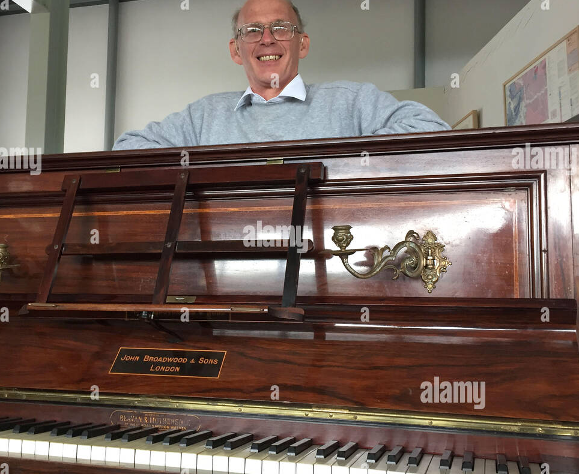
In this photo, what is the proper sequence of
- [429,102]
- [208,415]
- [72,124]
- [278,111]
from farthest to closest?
[72,124] > [429,102] > [278,111] > [208,415]

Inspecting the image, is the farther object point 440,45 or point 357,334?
point 440,45

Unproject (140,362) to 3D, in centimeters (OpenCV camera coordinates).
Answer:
(-40, 33, 166)

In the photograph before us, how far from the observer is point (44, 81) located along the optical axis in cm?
418

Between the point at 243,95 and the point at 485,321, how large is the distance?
1.41 metres

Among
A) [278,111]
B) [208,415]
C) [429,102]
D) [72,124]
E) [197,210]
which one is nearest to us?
[208,415]

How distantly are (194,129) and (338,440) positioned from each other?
4.77 ft

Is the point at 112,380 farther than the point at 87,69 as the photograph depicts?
No

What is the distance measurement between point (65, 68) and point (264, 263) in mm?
3217

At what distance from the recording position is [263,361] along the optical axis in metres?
1.58

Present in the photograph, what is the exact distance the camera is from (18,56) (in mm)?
8203

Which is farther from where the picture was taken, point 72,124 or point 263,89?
point 72,124

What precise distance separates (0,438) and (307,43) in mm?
2115

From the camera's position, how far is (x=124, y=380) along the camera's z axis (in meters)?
1.63

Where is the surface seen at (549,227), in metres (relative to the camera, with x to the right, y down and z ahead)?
(0.63, -0.02, 1.55)

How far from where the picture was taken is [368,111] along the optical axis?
7.30 ft

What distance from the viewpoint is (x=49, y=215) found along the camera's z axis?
195 cm

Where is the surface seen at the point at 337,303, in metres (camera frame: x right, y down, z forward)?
(0.12, 0.17, 1.59)

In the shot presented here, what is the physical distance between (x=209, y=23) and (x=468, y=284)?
6596 mm

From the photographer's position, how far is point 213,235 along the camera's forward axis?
181cm

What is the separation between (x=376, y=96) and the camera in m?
2.24

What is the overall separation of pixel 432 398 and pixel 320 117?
1.22 m

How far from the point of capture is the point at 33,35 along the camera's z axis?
424 cm
